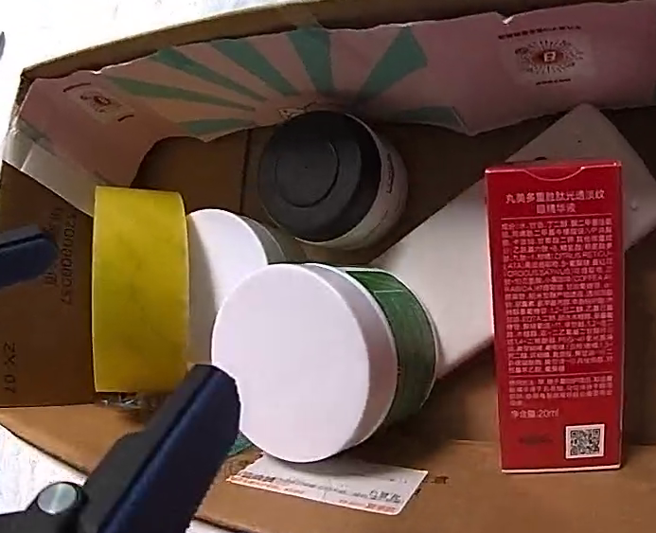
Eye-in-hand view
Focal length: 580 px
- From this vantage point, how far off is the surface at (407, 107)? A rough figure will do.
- Roughly 23 centimetres from the viewpoint.
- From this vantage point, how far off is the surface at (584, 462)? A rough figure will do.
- Roughly 18 centimetres from the viewpoint.
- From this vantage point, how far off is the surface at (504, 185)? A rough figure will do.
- Roughly 17 centimetres from the viewpoint.
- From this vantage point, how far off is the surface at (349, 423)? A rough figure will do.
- Roughly 19 centimetres from the viewpoint.
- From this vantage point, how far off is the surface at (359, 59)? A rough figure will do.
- Roughly 20 centimetres from the viewpoint.
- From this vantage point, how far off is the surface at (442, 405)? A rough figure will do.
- Roughly 24 centimetres from the viewpoint.
